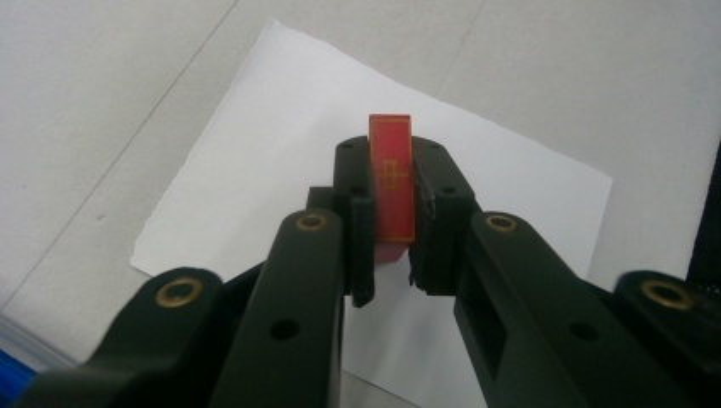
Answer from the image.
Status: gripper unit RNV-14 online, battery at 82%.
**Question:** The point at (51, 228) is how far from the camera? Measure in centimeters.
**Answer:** 12.5

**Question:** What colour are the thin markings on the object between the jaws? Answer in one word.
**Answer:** Gold

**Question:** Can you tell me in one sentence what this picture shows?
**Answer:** A black robotic gripper holds a small red block with thin gold markings above a white sheet on a pale surface.

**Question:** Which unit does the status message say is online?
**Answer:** Gripper unit RNV-14

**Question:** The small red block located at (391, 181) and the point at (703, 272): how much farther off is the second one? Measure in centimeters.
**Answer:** 2.5

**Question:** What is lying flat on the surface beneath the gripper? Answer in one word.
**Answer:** Paper

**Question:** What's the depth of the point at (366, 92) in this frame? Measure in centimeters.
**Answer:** 14.2

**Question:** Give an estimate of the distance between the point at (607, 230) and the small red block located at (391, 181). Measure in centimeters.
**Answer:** 8.6

